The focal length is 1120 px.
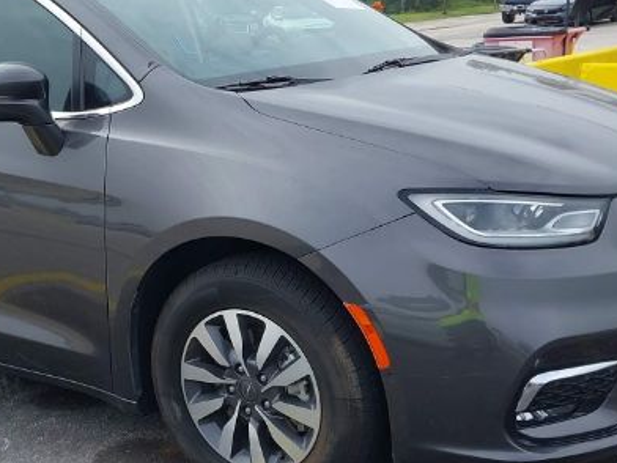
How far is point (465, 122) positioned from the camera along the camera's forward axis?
3.31m

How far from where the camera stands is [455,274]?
9.63 feet

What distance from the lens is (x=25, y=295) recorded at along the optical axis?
369 centimetres

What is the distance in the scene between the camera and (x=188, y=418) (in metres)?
3.45

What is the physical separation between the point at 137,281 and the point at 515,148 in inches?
46.0

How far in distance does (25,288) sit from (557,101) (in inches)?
71.8

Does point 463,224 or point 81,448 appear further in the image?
point 81,448

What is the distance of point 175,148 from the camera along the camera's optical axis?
10.9ft

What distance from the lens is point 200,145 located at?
3.28 m

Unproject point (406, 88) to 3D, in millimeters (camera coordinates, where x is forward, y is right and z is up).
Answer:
(3640, 306, 450)

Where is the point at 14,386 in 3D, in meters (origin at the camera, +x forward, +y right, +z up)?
(4.51, -1.21, -0.64)

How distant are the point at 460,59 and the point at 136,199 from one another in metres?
1.55

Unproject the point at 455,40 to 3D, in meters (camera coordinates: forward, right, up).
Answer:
(27.44, 3.44, 4.52)

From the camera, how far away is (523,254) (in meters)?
2.96

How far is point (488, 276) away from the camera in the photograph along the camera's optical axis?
2924mm

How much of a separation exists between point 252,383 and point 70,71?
3.85 ft

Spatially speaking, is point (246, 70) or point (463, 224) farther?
point (246, 70)

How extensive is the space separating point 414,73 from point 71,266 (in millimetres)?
1346

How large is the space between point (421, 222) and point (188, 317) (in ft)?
2.59

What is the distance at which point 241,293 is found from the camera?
3.22 meters
